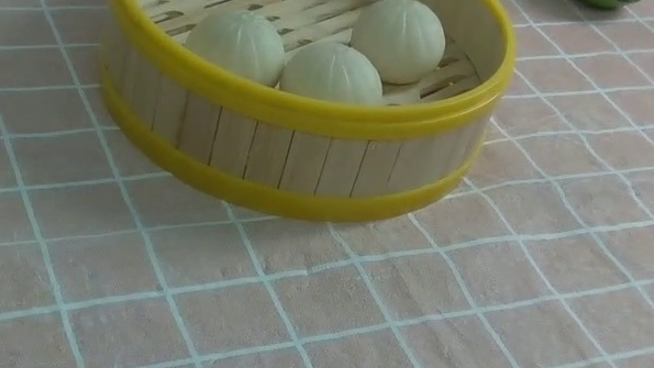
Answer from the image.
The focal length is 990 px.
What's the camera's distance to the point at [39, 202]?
around 47.4 cm

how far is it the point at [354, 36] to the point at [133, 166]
around 14.9 cm

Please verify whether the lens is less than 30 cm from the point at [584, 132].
no

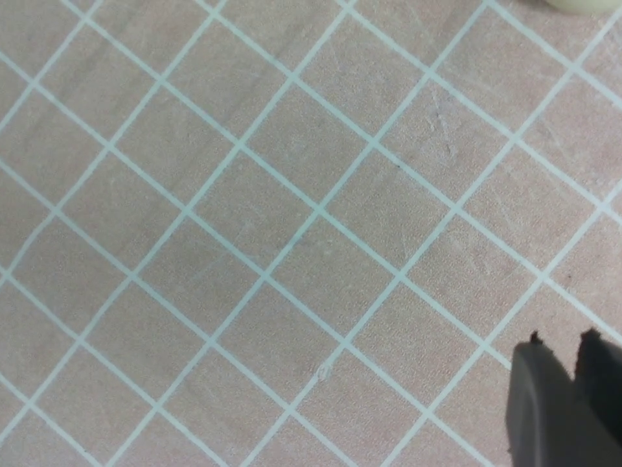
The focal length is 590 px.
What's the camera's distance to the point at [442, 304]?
around 26.9 cm

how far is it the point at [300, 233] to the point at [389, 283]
around 4.8 cm

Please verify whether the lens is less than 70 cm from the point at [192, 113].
yes

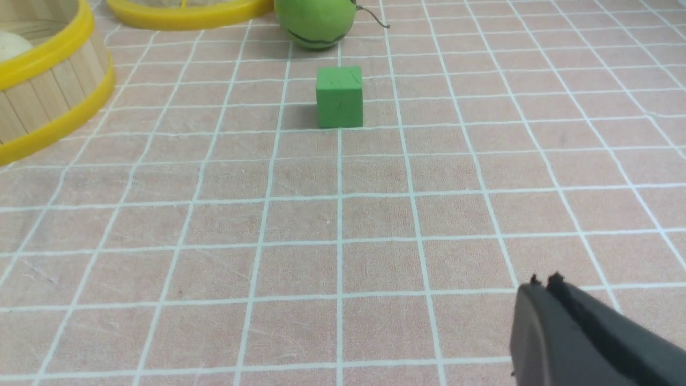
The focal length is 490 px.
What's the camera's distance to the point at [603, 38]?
around 48.7 cm

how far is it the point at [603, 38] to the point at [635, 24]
around 5.4 cm

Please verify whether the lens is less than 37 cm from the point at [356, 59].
no

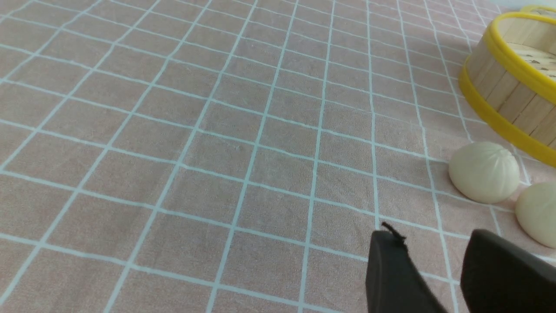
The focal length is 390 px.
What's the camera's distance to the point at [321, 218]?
around 27.4 cm

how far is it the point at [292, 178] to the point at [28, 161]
around 17.5 cm

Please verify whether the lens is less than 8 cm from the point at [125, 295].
no

